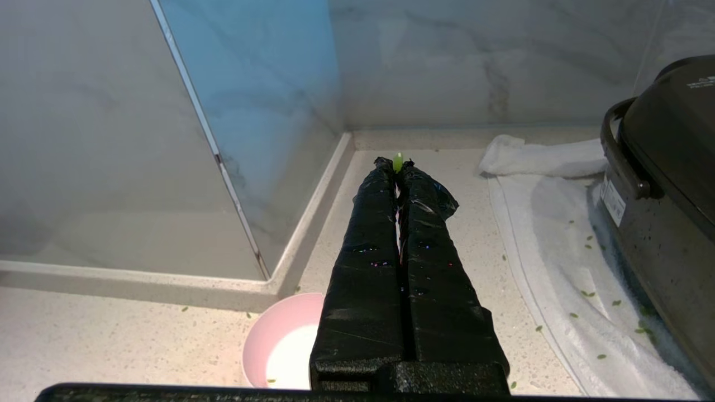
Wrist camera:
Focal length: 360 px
(1) I want to know how far the bowl at 279,343 is from the camera. I need it in centimetres.
Solution: 39.7
(2) How far into the scene is the cooker at 665,212, counting from the camera, in centimetres?
Solution: 30.5
(3) Which is the more faraway one, the point at 149,47 or the point at 485,266?
Solution: point at 485,266
(4) Is the separation between the towel at 558,235 and the camera under 100 cm?
Solution: Yep
(5) distance the cooker at 665,212 and the bowl at 279,343
I need it in centimetres.
Solution: 39.1
